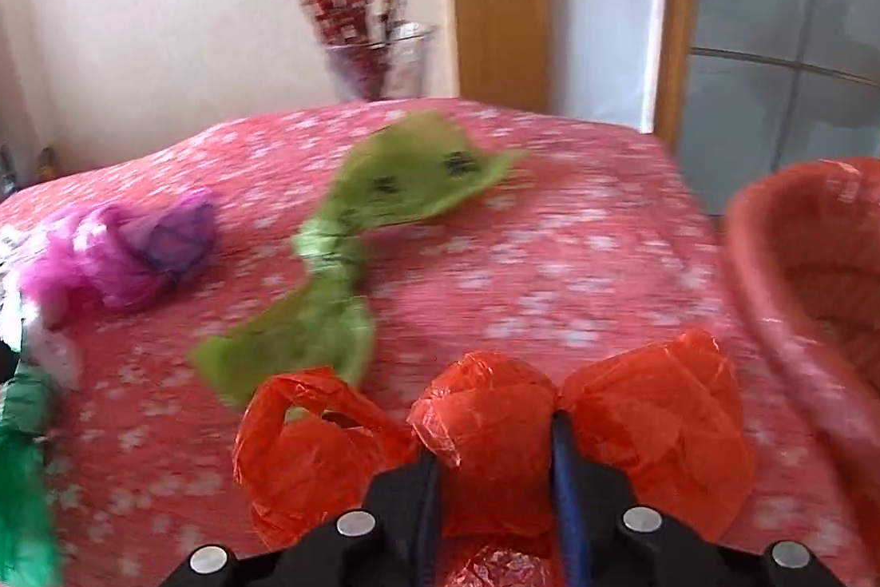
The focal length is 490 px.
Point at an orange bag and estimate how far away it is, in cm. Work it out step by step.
Location: (485, 426)
Edges: (423, 443), (550, 446)
Apparent size = √((550 - 423)² + (446 - 443)²) = 127 px
Actual size ≈ 2.8 cm
Distance from the camera = focal length × actual size / apparent size = 490 × 2.8 / 127 = 10.8 cm
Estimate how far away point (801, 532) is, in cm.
11.5
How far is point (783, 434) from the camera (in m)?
0.142
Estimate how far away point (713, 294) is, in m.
0.192
